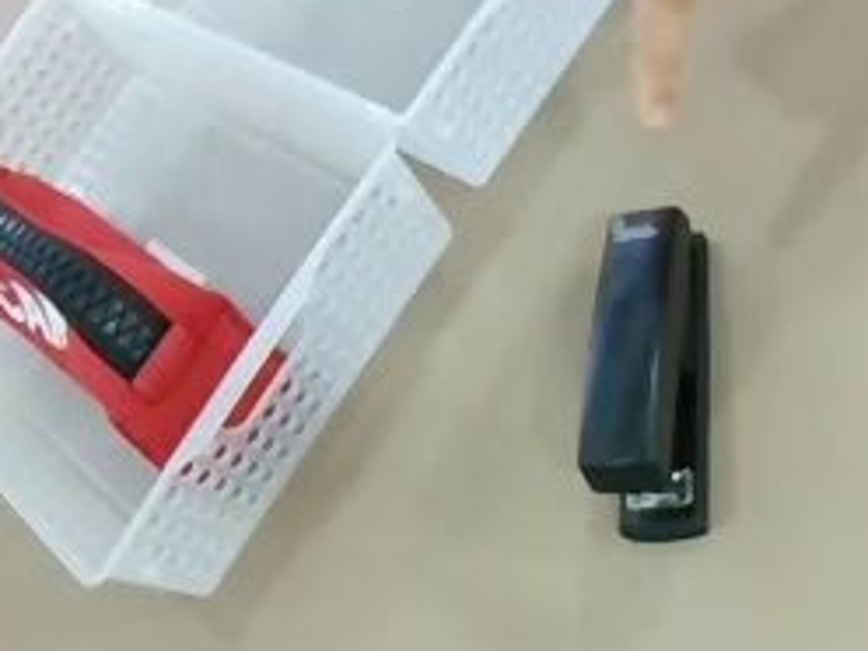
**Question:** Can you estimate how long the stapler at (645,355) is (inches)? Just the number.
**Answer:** 4.7

